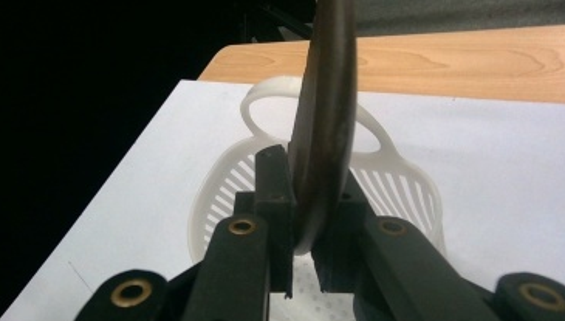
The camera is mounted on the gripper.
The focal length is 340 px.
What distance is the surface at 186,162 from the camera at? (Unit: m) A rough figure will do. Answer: 0.40 m.
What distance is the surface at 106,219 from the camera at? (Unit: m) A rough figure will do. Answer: 0.42 m.
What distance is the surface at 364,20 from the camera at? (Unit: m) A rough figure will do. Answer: 1.46 m.
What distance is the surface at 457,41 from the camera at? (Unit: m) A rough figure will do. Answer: 0.33 m.
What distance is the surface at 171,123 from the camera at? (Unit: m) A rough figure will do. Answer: 0.47 m.
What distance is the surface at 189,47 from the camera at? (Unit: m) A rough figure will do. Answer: 1.19 m.
